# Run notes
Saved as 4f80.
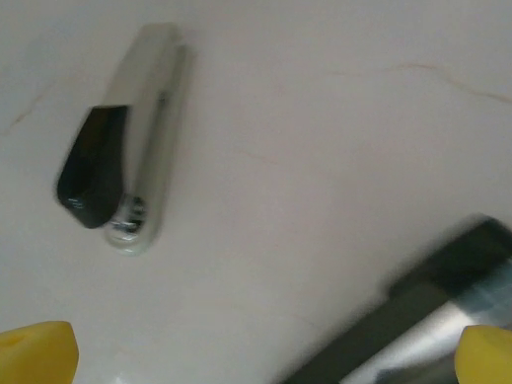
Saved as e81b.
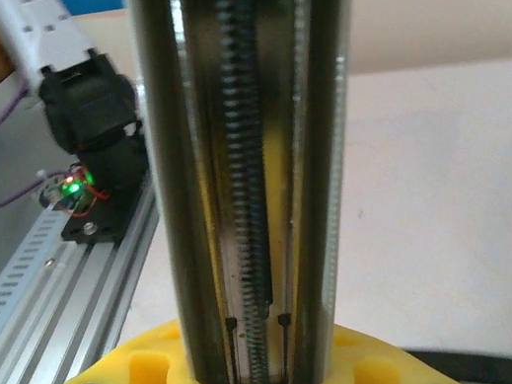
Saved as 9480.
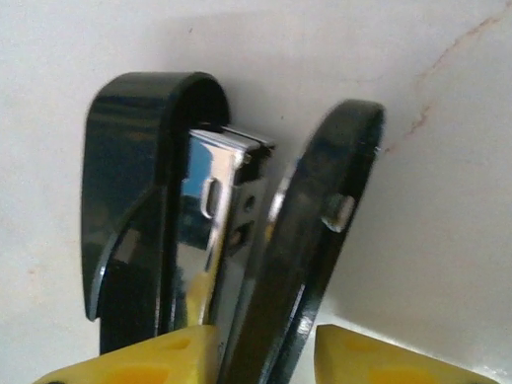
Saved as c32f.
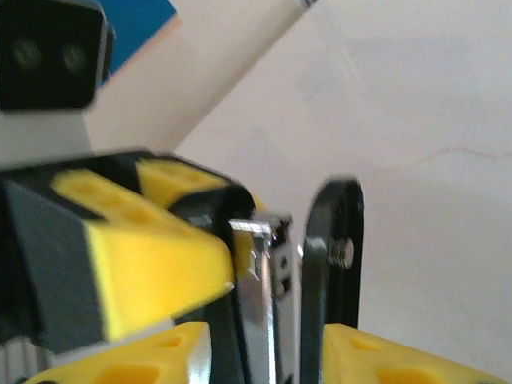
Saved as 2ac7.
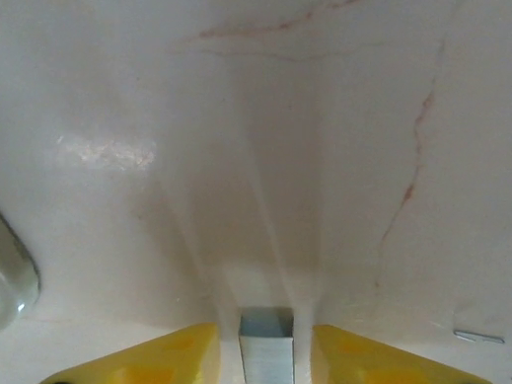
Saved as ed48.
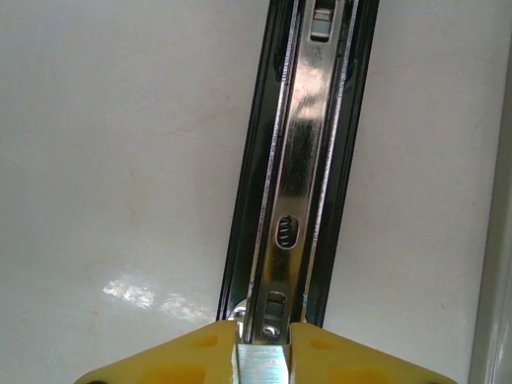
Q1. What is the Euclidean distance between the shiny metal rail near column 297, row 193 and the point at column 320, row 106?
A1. 2.3 cm

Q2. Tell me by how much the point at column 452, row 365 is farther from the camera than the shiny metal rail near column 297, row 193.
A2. 3.0 cm

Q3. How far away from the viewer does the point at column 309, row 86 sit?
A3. 9.9 cm

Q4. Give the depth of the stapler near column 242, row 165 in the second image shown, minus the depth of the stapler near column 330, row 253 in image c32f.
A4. -4.0 cm

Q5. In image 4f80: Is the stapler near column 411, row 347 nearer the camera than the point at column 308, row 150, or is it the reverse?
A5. the stapler near column 411, row 347

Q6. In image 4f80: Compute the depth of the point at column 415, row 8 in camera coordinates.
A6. 25.4 cm

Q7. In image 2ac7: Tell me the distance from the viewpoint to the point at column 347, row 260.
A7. 7.9 cm

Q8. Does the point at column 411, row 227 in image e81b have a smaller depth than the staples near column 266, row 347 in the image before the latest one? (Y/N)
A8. N

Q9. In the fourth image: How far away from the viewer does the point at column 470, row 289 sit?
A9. 23.9 cm

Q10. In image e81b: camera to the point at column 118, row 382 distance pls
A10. 6.6 cm

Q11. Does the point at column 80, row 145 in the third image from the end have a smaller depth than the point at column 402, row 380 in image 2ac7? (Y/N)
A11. N

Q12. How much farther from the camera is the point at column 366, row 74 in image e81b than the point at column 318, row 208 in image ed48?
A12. 52.1 cm

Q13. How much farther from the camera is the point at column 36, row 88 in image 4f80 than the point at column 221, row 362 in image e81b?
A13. 24.6 cm

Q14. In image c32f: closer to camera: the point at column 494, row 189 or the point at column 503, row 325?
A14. the point at column 503, row 325

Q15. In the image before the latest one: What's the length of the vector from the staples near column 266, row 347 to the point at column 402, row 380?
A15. 3.3 cm

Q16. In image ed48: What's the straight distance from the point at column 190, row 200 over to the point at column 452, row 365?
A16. 10.8 cm

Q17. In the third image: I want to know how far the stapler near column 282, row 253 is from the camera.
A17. 6.2 cm

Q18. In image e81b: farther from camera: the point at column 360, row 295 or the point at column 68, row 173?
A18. the point at column 68, row 173

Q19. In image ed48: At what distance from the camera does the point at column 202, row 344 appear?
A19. 7.8 cm

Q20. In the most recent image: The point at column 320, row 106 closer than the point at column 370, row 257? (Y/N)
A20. Y

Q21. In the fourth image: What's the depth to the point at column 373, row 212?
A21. 32.0 cm

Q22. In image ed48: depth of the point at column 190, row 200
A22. 13.5 cm

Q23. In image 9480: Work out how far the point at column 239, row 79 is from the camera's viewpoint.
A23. 9.7 cm

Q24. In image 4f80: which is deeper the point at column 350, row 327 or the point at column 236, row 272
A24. the point at column 236, row 272

